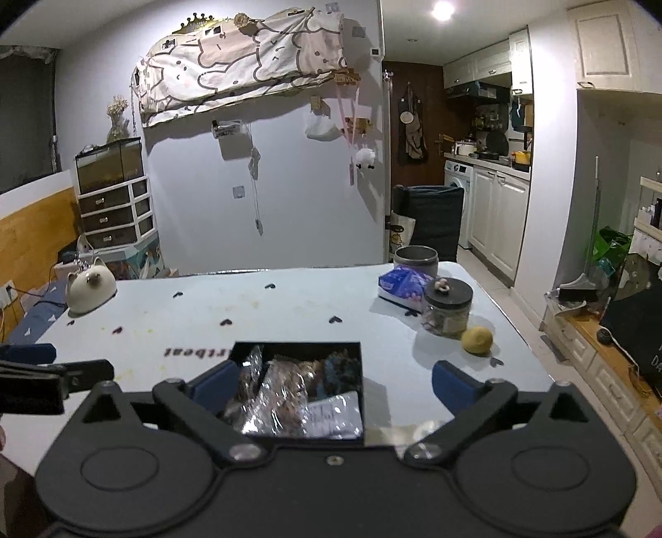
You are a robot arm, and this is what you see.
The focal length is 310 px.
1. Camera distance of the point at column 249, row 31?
37 in
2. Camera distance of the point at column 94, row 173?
40 in
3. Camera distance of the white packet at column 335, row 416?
13 in
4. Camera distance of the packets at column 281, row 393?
15 in
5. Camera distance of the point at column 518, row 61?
54 in
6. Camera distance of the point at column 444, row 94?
110 in
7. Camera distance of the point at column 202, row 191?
51 in
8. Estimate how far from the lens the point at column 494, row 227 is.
88 in
